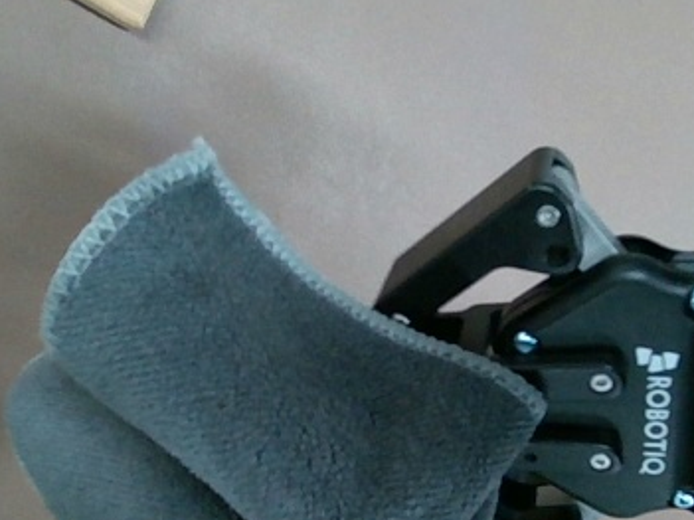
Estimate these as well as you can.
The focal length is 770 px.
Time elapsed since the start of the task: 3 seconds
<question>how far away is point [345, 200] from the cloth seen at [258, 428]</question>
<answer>approx. 12.2 in</answer>
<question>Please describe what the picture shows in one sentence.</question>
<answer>The picture shows a black robotic gripper beside a folded blue-grey cloth with stitched edges, above a plain greyish surface with part of a light wooden-looking object at the top.</answer>
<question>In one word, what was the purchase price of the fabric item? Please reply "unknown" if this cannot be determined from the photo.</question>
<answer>Unknown</answer>
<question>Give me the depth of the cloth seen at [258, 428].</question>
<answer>approx. 6.2 in</answer>
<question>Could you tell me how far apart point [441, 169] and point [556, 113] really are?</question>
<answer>approx. 4.0 in</answer>
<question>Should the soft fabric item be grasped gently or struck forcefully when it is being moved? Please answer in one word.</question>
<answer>Gently</answer>
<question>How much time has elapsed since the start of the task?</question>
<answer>The elapsed time is 3 seconds.</answer>
